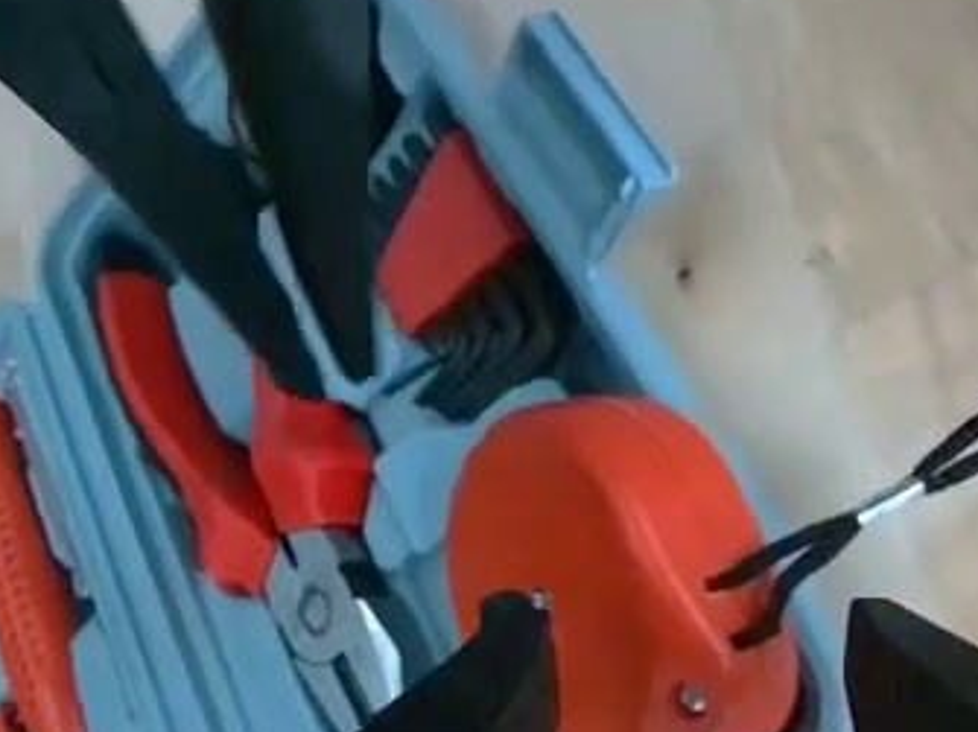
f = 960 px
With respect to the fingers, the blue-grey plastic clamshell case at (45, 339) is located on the left.
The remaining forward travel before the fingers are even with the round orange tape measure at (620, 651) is 0.4 inches.
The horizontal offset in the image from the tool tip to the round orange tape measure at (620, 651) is 0.5 inches left.
